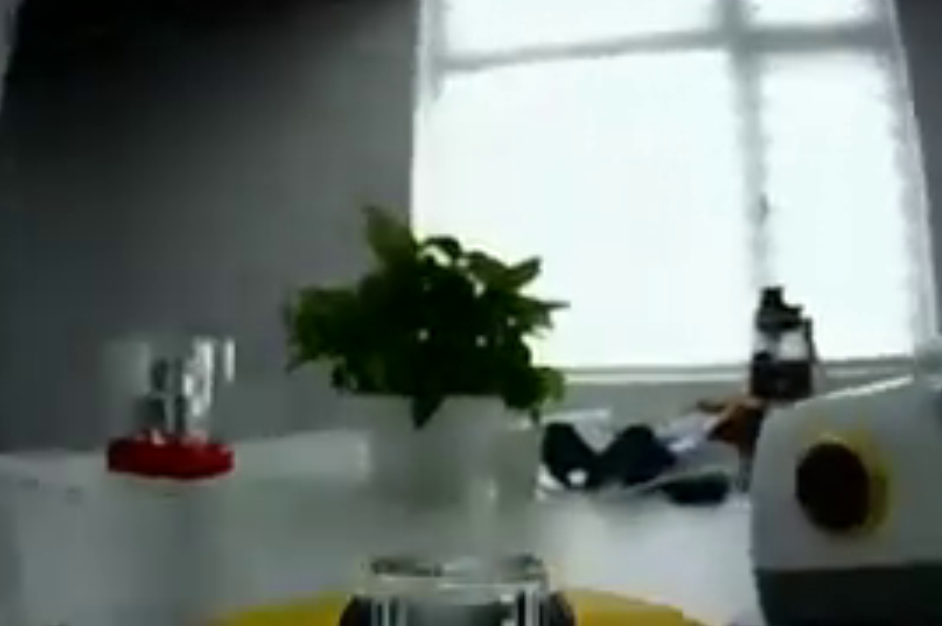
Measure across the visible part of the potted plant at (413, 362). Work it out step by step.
True size ≈ 37.7 cm
Endpoints: (287, 322), (547, 405)
Apparent size = √((547 − 287)² + (405 − 322)²) = 273 px
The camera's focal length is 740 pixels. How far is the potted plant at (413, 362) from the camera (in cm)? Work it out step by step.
Depth = focal length × true size / apparent size = 740 × 37.7 / 273 = 102.2 cm
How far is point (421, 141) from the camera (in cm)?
267.5
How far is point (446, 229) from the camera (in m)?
2.612
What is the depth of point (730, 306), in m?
2.231
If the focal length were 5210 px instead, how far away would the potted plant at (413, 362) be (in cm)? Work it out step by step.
Depth = focal length × true size / apparent size = 5210 × 37.7 / 273 = 719.5 cm
